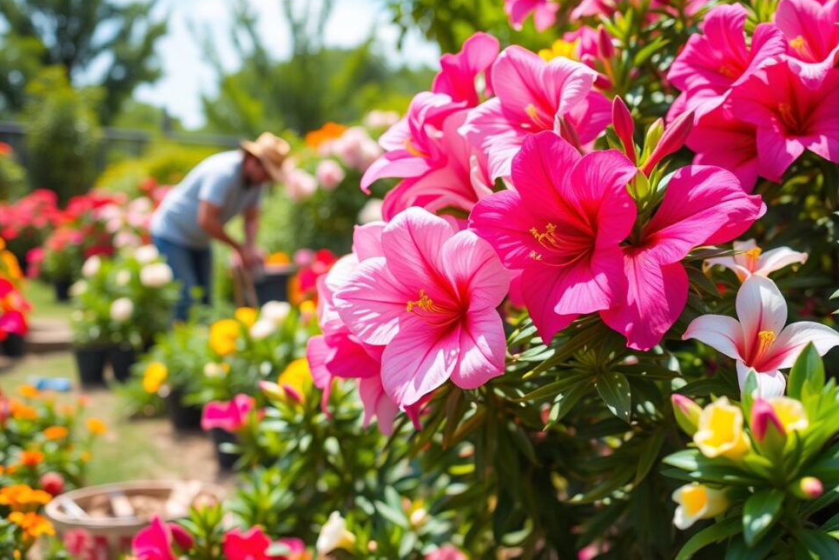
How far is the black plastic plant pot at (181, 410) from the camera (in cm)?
442.6
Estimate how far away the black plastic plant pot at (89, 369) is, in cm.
534.0
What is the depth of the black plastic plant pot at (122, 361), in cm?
543.0
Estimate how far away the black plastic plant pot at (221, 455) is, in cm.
391.4
